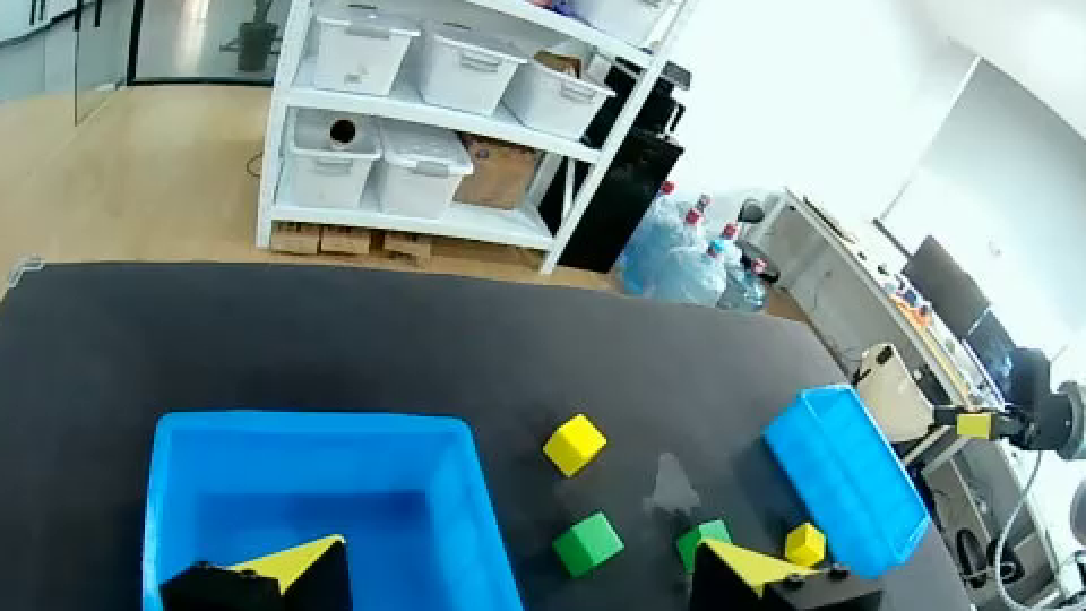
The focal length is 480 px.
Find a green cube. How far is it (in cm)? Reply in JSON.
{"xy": [591, 541], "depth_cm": 29.4}
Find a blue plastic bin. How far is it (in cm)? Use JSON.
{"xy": [831, 451], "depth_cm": 41.9}
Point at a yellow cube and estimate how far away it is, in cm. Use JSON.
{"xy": [575, 442], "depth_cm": 34.8}
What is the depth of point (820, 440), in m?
0.431
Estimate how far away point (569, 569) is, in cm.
30.4
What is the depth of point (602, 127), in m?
1.554
